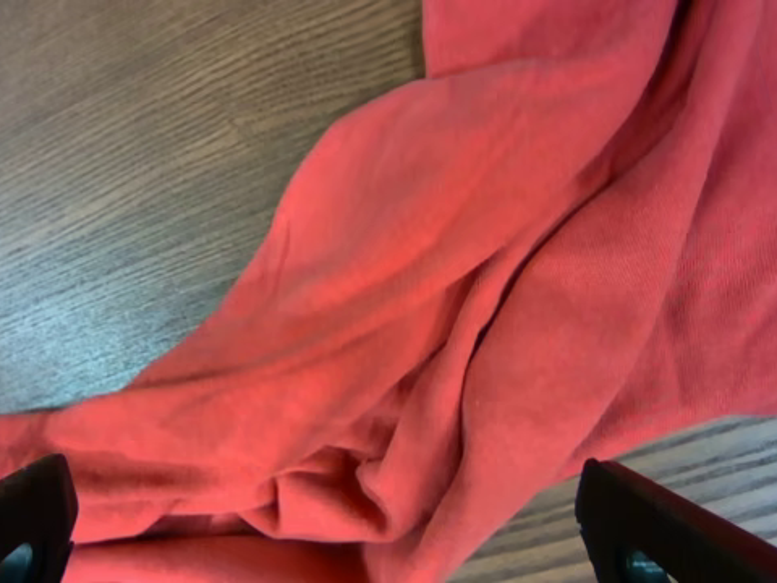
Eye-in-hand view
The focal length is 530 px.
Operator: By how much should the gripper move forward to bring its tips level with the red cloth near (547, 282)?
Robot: 7.4 cm
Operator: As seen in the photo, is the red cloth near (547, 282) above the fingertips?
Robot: Yes
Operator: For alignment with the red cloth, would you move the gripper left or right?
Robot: Right
